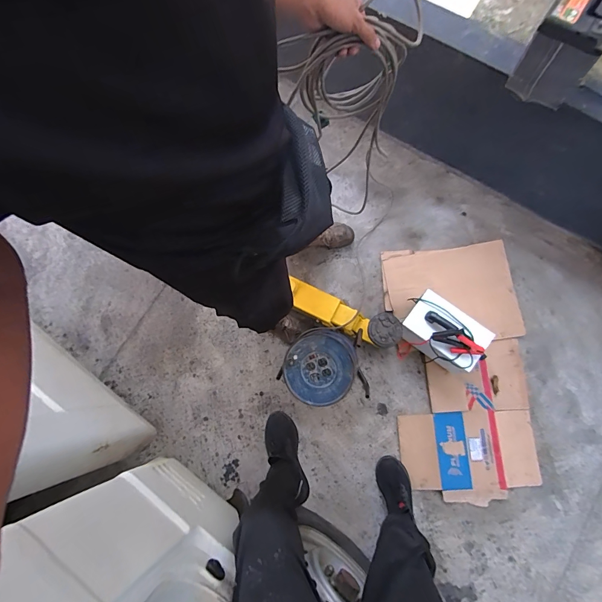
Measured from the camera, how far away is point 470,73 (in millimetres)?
1146

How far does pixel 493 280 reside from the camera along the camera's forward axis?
1.435 m

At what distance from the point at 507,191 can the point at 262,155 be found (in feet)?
4.877

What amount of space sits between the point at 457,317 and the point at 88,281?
158.8 cm

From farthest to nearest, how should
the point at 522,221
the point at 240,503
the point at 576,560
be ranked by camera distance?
the point at 522,221
the point at 576,560
the point at 240,503

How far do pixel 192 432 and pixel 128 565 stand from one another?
907 millimetres

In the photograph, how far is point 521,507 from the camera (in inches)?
49.64

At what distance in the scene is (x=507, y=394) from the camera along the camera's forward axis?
1.327m

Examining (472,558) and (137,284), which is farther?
(137,284)

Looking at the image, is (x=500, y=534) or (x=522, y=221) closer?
(x=500, y=534)

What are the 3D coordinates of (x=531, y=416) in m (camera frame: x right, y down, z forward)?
(0.890, 0.446, 1.310)

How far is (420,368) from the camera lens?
1374mm

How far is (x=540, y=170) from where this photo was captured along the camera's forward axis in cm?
130.5

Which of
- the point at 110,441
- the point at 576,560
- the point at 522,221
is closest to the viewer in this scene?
the point at 110,441

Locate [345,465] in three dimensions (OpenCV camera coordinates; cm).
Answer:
(17.2, 62.8, 132.4)

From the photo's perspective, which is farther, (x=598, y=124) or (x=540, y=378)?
(x=540, y=378)

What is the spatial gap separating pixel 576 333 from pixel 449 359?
655 mm

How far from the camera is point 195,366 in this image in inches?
58.04

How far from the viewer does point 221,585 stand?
24.60 inches

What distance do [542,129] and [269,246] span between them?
1118 mm

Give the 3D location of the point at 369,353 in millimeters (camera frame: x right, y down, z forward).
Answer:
(282, 216, 1411)

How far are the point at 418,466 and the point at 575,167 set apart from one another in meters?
1.221

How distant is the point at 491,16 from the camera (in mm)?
1756
